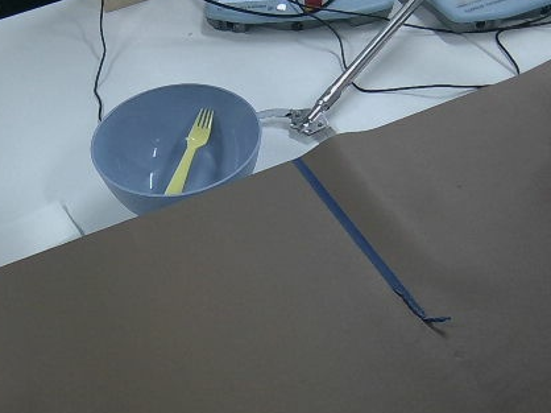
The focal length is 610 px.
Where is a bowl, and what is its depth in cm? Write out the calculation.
Pixel: (139, 140)
Opposite edges: (97, 170), (254, 112)
Size in pixels = √((254 − 97)² + (170 − 112)²) = 167 px
True size ≈ 19.9 cm
Depth = focal length × true size / size in pixels = 610 × 19.9 / 167 = 72.7 cm
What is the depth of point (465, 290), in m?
0.518
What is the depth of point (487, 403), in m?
0.455
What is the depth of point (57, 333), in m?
0.533
